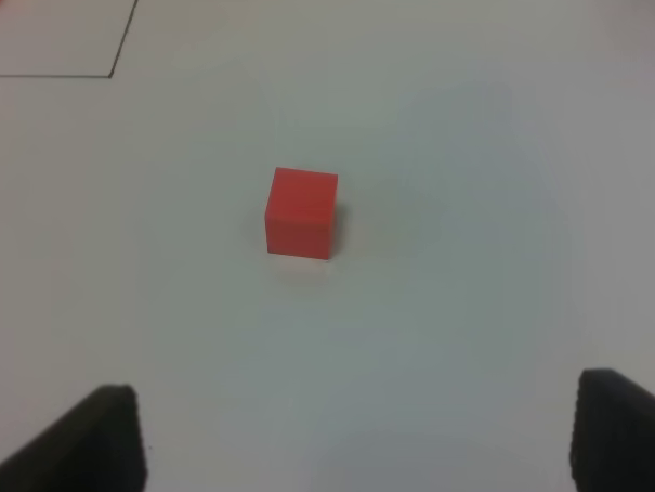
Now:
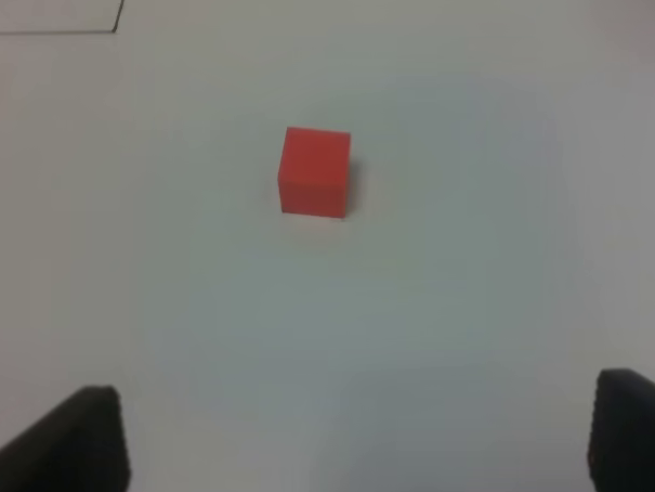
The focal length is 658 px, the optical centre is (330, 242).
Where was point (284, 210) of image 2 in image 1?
[270, 250]
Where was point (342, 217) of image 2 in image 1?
[328, 258]
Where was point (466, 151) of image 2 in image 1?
[450, 198]
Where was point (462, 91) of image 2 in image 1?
[447, 143]
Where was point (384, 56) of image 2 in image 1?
[373, 108]
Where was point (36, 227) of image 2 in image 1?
[20, 259]
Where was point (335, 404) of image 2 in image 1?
[315, 444]
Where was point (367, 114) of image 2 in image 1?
[355, 161]
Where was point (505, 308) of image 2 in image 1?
[488, 351]
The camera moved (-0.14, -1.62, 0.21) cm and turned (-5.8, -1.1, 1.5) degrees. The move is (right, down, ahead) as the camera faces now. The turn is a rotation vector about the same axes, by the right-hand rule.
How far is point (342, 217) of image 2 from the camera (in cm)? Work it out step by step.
Match in image 1: (328, 258)
Lens distortion: small
Corrected for the turn = (328, 258) rotated by (5.8, 1.1, -1.5) degrees = (340, 191)
Shift in y = 191 - 217 = -26 px
Pixels from centre = 191 - 242 = -51 px
Depth = (focal length · move down - pixels from centre · move ahead) / shift = (658 · (-1.62) - (-51) · 0.21) / (-26) = (-1065.96 - (-10.71)) / (-26) = -1055.25 / (-26) = 40.6 cm
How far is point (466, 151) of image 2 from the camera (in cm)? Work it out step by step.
Match in image 1: (450, 198)
Lens distortion: small
Corrected for the turn = (450, 198) rotated by (5.8, 1.1, -1.5) degrees = (463, 127)
Shift in y = 127 - 151 = -24 px
Pixels from centre = 127 - 242 = -115 px
Depth = (focal length · move down - pixels from centre · move ahead) / shift = (658 · (-1.62) - (-115) · 0.21) / (-24) = (-1065.96 - (-24.15)) / (-24) = -1041.81 / (-24) = 43.4 cm
